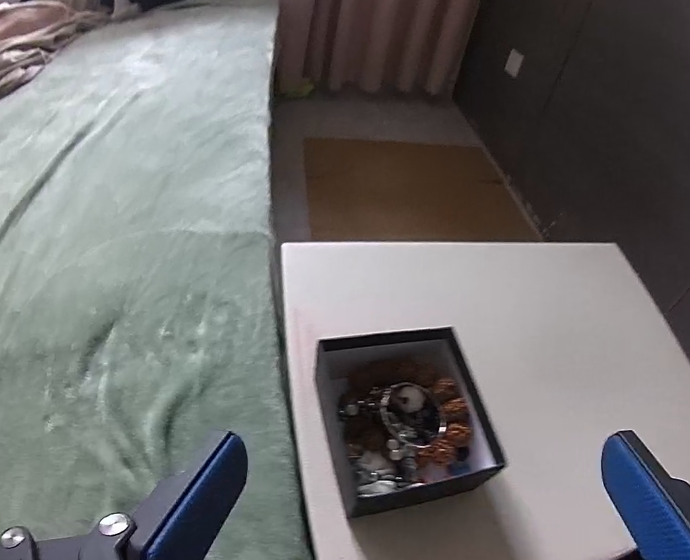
- real distance the spot at x=472, y=72 to the spot at x=243, y=507: 71 in.
- camera range to the spot at x=141, y=305: 15 in.
- the spot at x=243, y=507 depth value: 10 in.
- sensor-to-spot at x=323, y=444 distance: 12 in.
